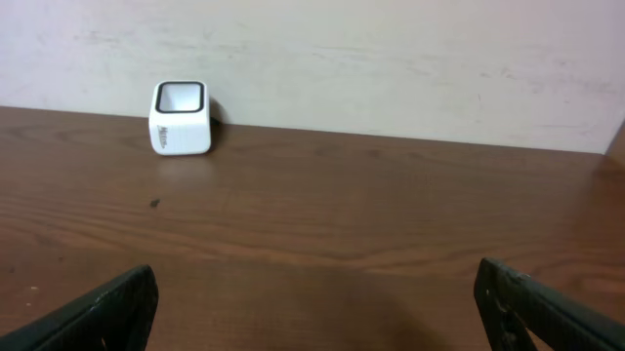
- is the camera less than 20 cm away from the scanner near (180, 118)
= no
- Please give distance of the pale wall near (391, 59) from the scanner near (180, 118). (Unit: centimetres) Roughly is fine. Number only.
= 35
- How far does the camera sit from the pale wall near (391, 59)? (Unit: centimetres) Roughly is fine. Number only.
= 53
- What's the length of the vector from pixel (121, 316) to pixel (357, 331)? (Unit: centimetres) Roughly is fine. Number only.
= 22
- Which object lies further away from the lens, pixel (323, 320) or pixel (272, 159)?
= pixel (272, 159)
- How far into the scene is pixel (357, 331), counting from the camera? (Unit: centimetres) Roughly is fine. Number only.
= 26
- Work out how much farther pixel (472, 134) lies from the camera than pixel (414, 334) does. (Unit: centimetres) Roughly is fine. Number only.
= 33
